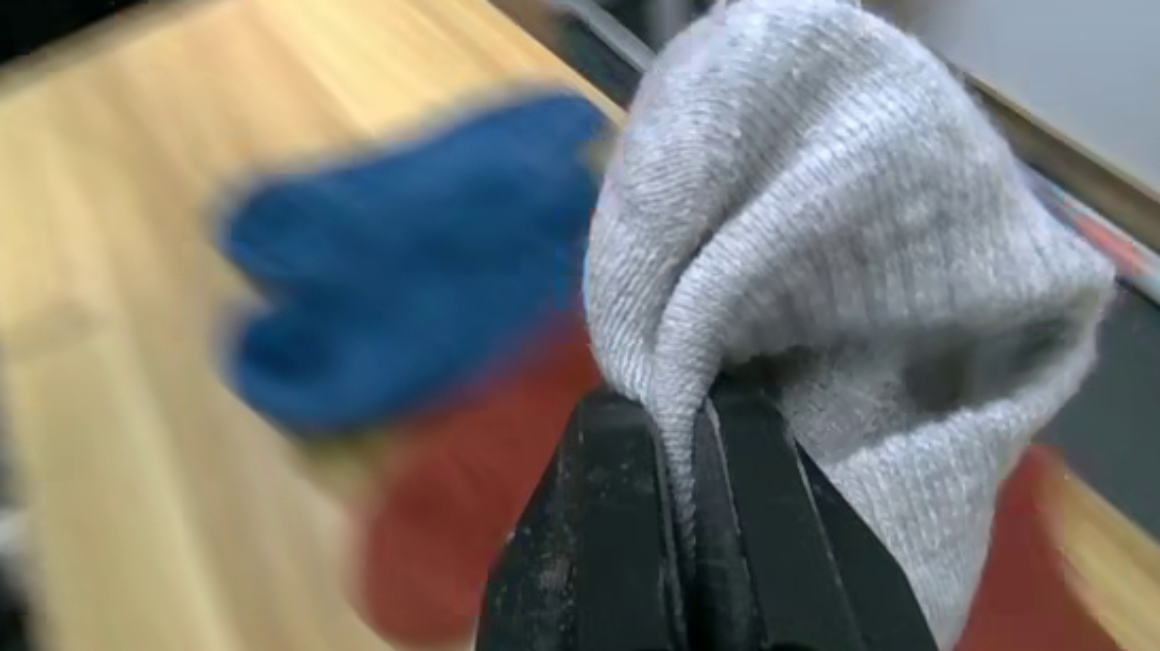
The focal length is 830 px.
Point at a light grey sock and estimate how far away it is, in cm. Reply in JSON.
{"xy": [817, 219], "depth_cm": 8.4}
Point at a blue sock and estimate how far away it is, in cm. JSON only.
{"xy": [412, 266], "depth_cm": 32.1}
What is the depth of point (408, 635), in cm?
24.6
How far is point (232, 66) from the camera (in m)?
0.459
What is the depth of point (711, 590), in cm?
7.0
